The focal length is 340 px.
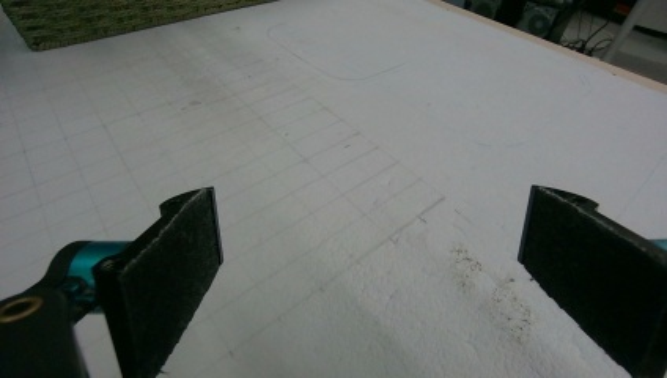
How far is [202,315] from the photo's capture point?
0.155 m

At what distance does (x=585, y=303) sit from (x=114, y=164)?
250 millimetres

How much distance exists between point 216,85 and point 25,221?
162mm

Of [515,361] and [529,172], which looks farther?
[529,172]

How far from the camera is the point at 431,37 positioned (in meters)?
0.366

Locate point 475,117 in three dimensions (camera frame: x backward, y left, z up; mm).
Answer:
(-267, -113, 57)

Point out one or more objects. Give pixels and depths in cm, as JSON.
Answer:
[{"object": "basket", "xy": [110, 18], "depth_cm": 34.0}]

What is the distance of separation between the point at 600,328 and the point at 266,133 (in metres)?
0.216

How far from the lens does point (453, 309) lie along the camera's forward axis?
6.34 inches

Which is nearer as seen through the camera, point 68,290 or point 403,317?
point 68,290

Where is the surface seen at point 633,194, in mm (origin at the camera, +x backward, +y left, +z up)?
(-216, -192, -3)

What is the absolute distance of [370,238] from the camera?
0.187m

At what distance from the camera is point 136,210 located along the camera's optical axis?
0.195m

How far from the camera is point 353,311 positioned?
159mm

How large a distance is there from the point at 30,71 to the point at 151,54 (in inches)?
3.92

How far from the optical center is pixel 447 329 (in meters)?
0.154

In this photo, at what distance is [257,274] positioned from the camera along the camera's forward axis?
17.1 cm
